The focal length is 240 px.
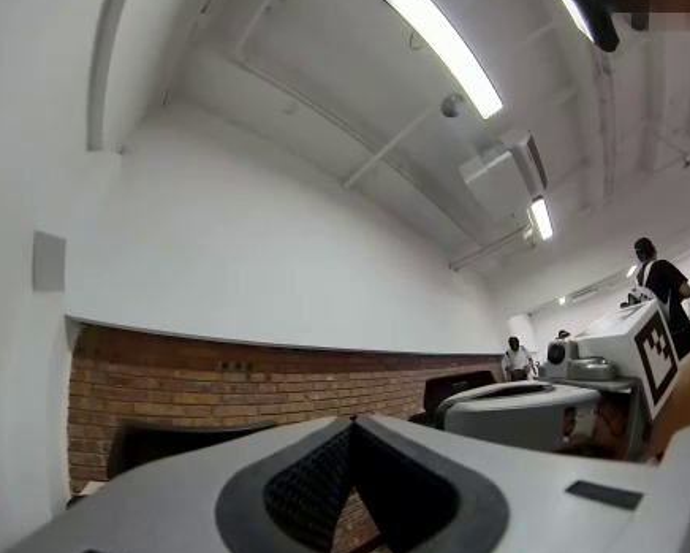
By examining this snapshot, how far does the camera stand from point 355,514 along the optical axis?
1.107 m

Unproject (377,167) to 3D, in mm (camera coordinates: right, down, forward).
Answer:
(340, -1175, 2440)

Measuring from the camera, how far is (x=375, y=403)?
175.1 centimetres

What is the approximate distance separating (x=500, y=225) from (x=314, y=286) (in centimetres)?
342.3

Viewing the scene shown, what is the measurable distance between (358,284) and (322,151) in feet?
4.453

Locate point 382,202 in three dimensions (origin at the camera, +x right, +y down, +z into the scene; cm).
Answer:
(45.3, -92.3, 287.1)

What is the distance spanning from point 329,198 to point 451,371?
249.0 centimetres

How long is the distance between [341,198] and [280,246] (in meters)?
1.040

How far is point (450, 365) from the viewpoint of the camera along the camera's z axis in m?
2.732

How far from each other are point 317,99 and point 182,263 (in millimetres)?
1829

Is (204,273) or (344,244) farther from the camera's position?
(344,244)

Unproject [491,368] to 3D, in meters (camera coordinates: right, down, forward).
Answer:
(2.580, 1.591, 3.599)

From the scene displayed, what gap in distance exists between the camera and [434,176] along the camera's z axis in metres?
2.767

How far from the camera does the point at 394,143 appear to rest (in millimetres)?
2161

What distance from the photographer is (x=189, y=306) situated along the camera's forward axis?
3.589 feet

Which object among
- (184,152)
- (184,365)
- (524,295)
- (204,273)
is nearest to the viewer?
(184,365)

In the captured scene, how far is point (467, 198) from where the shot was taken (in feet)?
10.134

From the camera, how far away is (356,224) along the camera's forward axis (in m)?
2.399

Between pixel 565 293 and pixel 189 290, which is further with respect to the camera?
pixel 565 293

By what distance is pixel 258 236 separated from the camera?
5.100 ft

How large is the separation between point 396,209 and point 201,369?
2742 mm

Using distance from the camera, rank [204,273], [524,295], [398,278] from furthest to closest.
[524,295]
[398,278]
[204,273]
